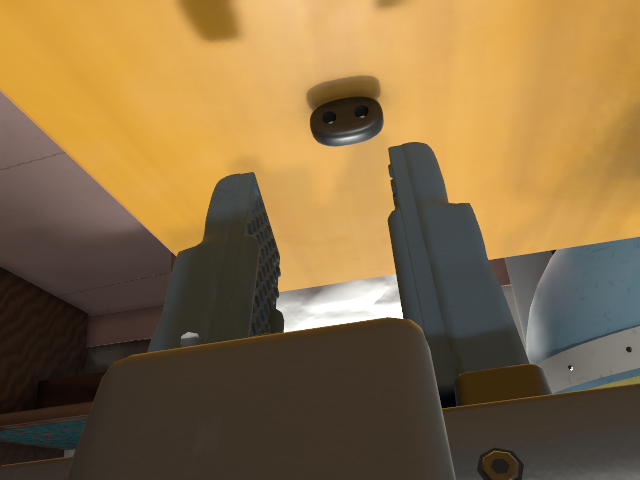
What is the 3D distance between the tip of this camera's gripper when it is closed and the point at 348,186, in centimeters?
7.7

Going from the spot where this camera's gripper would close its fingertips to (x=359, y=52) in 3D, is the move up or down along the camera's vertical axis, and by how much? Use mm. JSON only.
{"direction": "up", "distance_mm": 42}

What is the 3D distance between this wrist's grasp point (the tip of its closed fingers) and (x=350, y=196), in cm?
8.5

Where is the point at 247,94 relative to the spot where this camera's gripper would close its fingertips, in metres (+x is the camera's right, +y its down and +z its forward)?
(-0.024, -0.033, 0.019)

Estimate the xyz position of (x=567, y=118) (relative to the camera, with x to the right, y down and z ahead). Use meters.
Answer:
(0.084, -0.041, 0.206)

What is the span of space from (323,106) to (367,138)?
1.6 cm

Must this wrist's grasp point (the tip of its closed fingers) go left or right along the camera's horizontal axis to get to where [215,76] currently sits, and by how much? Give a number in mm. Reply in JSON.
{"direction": "left", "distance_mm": 32}

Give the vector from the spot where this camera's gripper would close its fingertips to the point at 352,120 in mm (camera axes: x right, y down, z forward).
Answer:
(7, -26, 20)

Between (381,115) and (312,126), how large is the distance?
21mm

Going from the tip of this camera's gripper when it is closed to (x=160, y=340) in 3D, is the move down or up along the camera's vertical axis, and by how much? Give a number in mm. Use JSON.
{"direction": "down", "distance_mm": 27}

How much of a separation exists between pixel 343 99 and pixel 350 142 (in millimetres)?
13

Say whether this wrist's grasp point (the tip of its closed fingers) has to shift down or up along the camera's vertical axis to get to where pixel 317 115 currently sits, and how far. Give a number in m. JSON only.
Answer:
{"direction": "up", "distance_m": 0.028}

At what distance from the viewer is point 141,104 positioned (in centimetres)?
17.6

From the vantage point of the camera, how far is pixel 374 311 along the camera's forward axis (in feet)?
4.489

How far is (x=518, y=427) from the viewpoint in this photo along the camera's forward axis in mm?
69

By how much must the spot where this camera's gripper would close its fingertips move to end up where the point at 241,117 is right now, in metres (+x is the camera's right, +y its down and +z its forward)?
(-0.027, -0.028, 0.029)

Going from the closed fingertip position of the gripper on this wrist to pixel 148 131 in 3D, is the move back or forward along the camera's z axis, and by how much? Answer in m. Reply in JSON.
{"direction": "forward", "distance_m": 0.031}

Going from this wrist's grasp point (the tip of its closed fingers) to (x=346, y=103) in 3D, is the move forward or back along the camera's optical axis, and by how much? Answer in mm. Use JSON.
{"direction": "forward", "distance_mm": 23}

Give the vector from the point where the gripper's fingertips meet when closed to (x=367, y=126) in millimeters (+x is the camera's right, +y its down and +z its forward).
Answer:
(11, -24, 19)

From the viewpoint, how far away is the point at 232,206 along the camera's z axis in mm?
139
